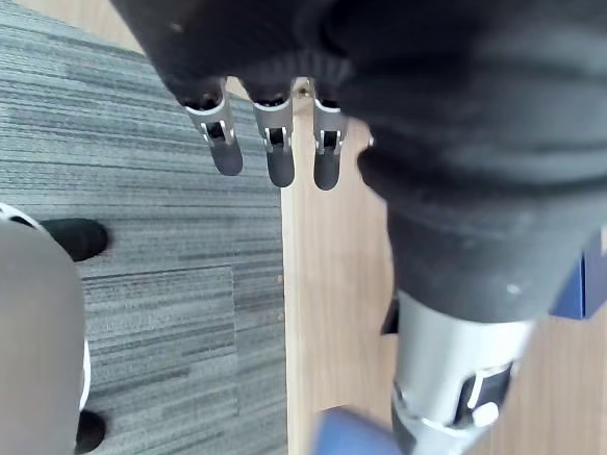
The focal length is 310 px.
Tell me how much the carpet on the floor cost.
I can't tell the carpet's price from the photo.
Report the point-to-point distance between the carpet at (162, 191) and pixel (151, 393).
0.362 m
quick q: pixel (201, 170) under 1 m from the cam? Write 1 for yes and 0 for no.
1
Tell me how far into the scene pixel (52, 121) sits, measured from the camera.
0.510 m
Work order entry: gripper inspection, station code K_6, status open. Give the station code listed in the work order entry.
K_6
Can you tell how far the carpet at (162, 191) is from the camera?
0.587 m
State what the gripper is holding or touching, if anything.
The gripper does not appear to be holding or touching anything.
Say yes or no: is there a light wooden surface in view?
Yes, there is a light wooden surface in view.
